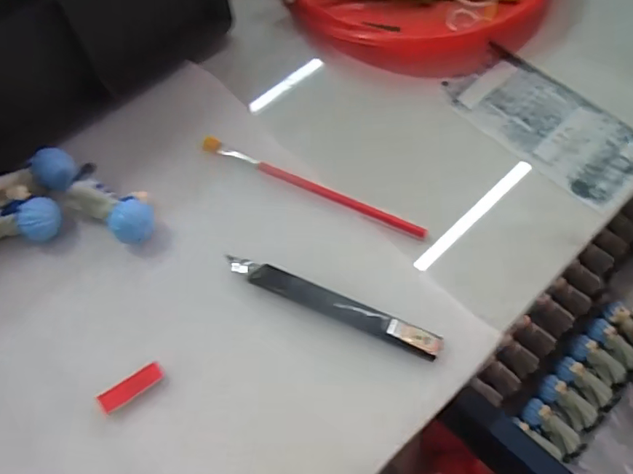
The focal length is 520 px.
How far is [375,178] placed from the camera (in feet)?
1.216

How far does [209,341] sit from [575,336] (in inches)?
15.75

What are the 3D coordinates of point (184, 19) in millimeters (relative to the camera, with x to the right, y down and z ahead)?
(-101, -166, 398)

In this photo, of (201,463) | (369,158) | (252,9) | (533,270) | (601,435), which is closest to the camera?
(201,463)

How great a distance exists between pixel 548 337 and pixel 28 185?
18.89 inches

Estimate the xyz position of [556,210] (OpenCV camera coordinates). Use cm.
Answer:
(16.1, -1.8, 34.9)

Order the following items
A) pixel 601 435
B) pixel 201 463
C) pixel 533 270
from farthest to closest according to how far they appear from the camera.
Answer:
pixel 601 435 > pixel 533 270 > pixel 201 463

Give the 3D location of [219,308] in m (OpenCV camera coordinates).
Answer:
(-0.059, 0.043, 0.315)

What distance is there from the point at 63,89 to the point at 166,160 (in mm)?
85

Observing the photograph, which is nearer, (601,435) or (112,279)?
(112,279)

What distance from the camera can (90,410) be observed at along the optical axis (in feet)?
0.953

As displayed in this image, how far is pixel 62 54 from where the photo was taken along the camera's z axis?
0.344 metres

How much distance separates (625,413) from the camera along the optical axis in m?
0.515

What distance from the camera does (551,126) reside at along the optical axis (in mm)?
387

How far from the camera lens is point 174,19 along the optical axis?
0.391 meters

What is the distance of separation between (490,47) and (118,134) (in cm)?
30.2

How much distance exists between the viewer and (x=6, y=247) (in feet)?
1.118

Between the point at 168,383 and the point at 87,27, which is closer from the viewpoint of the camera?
the point at 168,383

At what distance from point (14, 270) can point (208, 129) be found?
15.8 cm

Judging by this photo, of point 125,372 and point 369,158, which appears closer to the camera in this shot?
point 125,372

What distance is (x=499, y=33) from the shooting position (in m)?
0.425

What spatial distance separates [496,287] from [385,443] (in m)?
0.116

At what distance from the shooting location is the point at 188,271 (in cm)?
32.8
